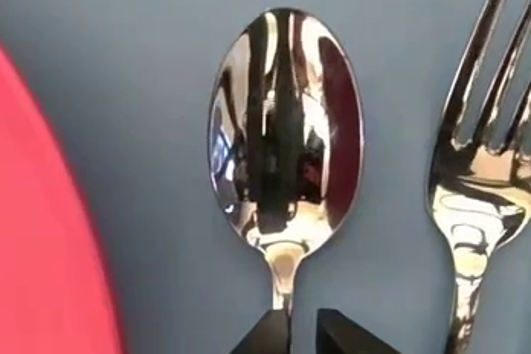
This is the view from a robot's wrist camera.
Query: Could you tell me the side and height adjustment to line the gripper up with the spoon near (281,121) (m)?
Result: left 0.006 m, up 0.043 m
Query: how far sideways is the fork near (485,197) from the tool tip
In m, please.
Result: right 0.040 m
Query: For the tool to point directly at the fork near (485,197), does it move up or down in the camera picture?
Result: up
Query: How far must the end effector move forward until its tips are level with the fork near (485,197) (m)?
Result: around 0.011 m
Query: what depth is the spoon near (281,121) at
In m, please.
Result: around 0.106 m
